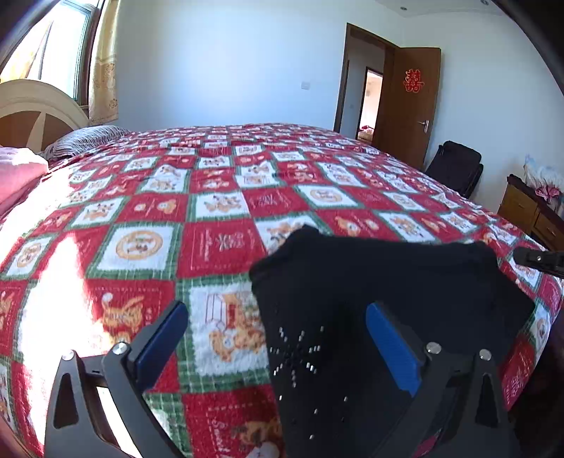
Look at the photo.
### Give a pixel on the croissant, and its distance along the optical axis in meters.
Not found

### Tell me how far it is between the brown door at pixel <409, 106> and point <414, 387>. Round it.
2.97m

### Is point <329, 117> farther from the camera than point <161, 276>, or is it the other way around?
Point <329, 117>

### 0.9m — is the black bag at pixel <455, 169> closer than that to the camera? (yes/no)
No

